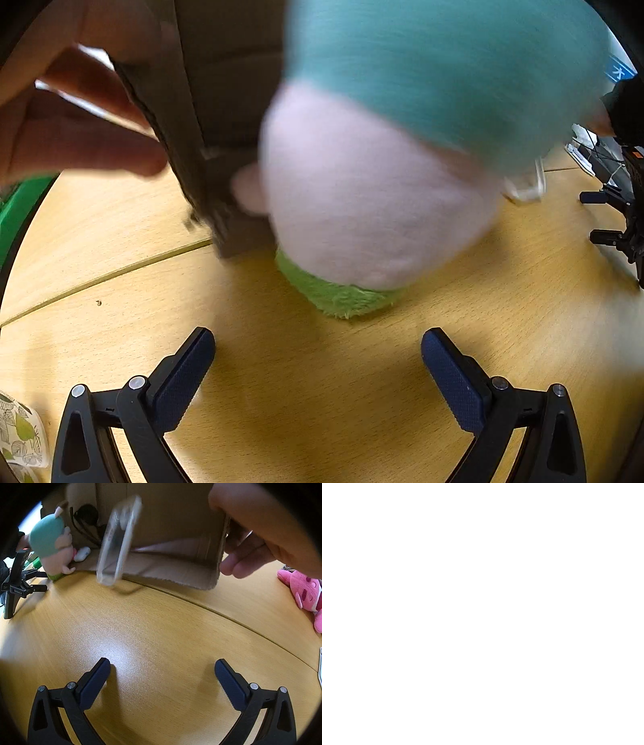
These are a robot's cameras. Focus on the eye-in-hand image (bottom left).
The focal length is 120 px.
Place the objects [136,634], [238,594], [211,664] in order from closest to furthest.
[211,664], [136,634], [238,594]

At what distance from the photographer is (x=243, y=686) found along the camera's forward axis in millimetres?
60

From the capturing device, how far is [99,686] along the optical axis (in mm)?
80

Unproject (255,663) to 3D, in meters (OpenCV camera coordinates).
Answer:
(0.100, 0.045, 0.099)

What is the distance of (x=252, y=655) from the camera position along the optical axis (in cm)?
10.5

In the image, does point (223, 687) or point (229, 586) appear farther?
point (229, 586)

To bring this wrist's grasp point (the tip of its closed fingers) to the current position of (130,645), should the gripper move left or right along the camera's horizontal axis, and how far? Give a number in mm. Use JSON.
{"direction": "left", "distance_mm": 32}

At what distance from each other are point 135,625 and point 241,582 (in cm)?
19.7

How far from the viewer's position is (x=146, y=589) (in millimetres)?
166

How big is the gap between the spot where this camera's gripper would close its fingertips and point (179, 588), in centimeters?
9.3

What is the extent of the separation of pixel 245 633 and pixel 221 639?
0.036 m

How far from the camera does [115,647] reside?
116 millimetres

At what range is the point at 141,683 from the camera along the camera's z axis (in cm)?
9.5

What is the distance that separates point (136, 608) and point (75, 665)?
0.098 metres

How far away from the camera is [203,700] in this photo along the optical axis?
0.085m

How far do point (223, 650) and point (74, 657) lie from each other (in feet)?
0.529

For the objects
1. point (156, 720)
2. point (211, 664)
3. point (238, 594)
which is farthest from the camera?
point (238, 594)

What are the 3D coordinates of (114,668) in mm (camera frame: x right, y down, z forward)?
(-45, 44, 104)

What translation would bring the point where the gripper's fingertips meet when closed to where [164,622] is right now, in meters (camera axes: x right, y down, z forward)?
(0.001, -0.035, 0.004)

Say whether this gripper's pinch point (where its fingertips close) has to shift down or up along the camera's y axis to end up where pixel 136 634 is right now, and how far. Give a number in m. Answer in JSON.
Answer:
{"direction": "up", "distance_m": 0.023}

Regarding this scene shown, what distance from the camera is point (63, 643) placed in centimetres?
11.7

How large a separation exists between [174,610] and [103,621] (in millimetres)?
86

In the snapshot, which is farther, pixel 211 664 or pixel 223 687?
pixel 211 664

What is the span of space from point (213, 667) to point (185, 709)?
1.83 inches

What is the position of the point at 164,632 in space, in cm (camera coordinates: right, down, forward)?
(0.2, 1.1, 12.6)

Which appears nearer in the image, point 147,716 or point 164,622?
point 147,716

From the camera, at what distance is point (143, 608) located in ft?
0.474
